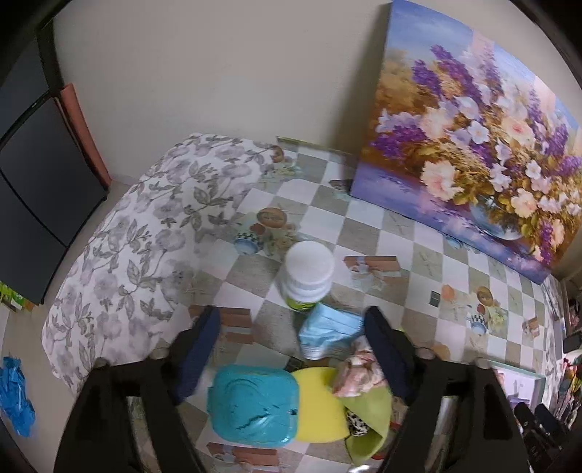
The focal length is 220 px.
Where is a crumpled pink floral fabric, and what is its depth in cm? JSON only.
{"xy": [358, 374], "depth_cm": 20.0}
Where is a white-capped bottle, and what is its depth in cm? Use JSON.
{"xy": [308, 276], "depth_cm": 21.4}
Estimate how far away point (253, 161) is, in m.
0.461
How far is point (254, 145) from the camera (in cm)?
49.4
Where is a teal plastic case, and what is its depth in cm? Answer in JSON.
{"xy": [254, 404], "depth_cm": 16.2}
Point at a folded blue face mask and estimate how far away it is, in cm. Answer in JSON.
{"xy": [327, 331], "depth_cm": 25.4}
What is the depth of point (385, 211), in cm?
39.0
